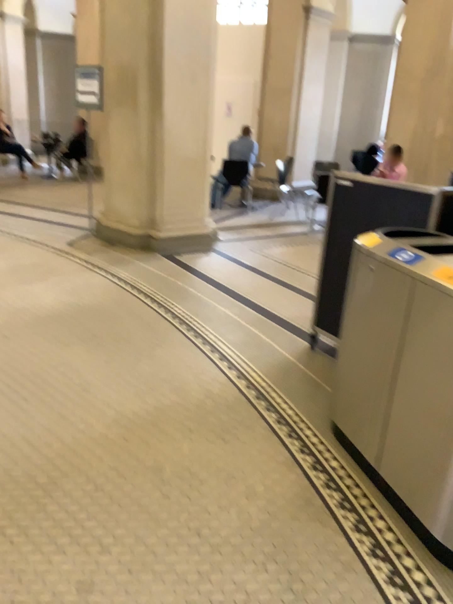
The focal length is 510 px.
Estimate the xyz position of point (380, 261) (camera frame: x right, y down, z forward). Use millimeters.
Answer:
(602, -151, 2004)

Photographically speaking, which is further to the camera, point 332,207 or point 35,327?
point 35,327

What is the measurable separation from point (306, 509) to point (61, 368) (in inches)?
66.3

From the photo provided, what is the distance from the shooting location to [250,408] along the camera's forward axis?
276 centimetres

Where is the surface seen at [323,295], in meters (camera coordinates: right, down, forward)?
(0.63, -0.03, 3.32)

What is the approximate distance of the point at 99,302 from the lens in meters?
4.07

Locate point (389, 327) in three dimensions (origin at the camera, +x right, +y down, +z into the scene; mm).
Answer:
(639, 109, 2002)

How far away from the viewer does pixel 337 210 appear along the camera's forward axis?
3.07 metres

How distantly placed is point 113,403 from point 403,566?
1.58 meters

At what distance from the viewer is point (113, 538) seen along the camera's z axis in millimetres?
1867

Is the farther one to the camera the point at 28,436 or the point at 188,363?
the point at 188,363

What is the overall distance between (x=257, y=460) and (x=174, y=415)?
53 cm

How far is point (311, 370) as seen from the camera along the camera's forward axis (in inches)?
127

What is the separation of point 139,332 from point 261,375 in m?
0.98

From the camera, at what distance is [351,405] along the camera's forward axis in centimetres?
236

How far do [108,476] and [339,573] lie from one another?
1005 mm

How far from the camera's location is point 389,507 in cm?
208

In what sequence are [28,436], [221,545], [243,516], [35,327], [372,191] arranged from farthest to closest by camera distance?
[35,327] → [372,191] → [28,436] → [243,516] → [221,545]

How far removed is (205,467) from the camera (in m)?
2.27

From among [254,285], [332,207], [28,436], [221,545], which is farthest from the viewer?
[254,285]

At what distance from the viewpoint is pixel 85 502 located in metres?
2.02

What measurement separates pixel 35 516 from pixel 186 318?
2.09 meters

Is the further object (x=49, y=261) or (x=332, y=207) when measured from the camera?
(x=49, y=261)
